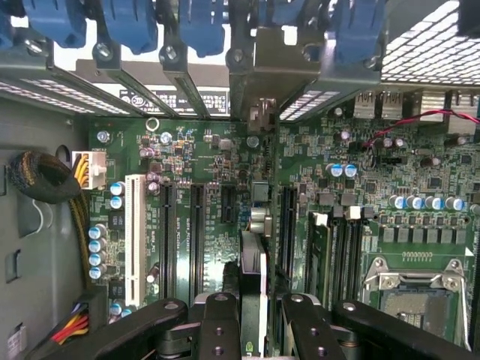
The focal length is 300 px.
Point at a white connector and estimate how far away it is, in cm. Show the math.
Location: (135, 232)
Endpoints: (135, 174), (135, 306)
Span in the image = 306 − 174 = 132 px
Physical span ≈ 8.7 cm
Distance from the camera = focal length × physical span / span in the image = 300 × 8.7 / 132 = 19.8 cm
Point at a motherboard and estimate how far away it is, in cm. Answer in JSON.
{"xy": [209, 149], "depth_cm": 20.0}
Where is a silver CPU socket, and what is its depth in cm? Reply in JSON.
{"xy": [409, 300], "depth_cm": 21.0}
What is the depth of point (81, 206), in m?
0.192
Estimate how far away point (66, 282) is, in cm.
18.6
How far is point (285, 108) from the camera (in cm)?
14.3
